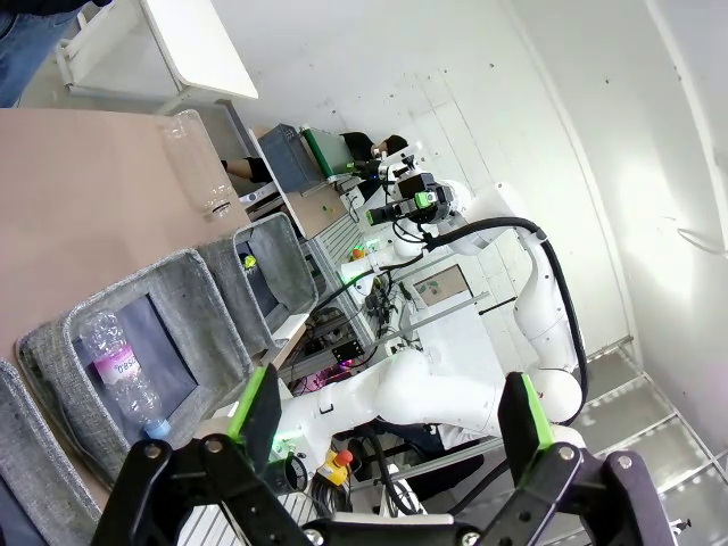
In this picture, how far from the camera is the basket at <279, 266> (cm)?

Roughly 92.8 cm from the viewpoint.

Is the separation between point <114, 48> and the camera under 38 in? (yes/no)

No.

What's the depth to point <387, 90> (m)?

Its depth is about 3.334 m.

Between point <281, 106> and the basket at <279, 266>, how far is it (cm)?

About 304.9 cm.

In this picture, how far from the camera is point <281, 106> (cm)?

Point <281, 106> sits about 349.5 cm away.

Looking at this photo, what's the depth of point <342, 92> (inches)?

Around 133.1 in.

